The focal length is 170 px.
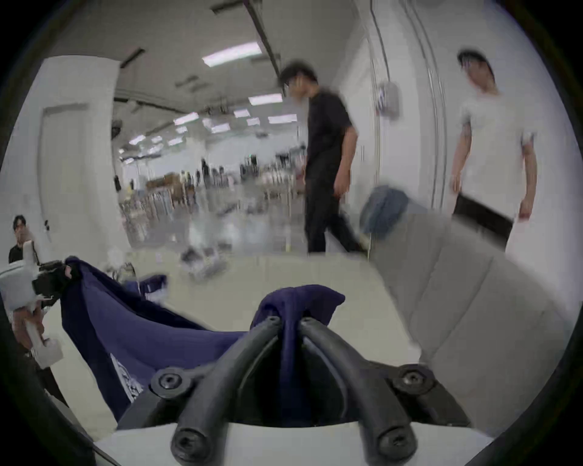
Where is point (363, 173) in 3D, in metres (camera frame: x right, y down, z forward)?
(0.925, -0.767, 2.001)

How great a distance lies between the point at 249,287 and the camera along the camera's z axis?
72.3cm

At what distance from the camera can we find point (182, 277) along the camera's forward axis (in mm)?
769

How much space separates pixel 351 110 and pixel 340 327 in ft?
8.68

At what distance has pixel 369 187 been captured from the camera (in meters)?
1.89

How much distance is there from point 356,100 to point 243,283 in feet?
8.16

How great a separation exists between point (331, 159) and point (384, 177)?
87.2cm

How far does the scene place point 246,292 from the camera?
0.69 metres

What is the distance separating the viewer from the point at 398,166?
1.30 m

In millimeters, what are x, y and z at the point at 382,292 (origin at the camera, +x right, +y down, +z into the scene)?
(386, 251, 642)

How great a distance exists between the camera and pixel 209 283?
0.74 m

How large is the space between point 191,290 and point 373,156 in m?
2.04

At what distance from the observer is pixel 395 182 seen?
1383mm

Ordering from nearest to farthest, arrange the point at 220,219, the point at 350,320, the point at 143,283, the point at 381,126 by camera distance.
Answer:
1. the point at 350,320
2. the point at 143,283
3. the point at 381,126
4. the point at 220,219

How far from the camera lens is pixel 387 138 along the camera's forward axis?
4.412 ft

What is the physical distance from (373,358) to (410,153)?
60.47 inches

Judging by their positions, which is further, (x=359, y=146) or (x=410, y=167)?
(x=359, y=146)

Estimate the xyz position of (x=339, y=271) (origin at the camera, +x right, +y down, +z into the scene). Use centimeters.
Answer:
(23.7, 18.6, 81.1)

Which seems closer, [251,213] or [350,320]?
[350,320]

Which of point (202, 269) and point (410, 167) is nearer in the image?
point (202, 269)

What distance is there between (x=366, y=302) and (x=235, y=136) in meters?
6.34

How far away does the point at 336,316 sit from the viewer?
1.840 feet

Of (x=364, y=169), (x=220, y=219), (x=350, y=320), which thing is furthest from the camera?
(x=220, y=219)
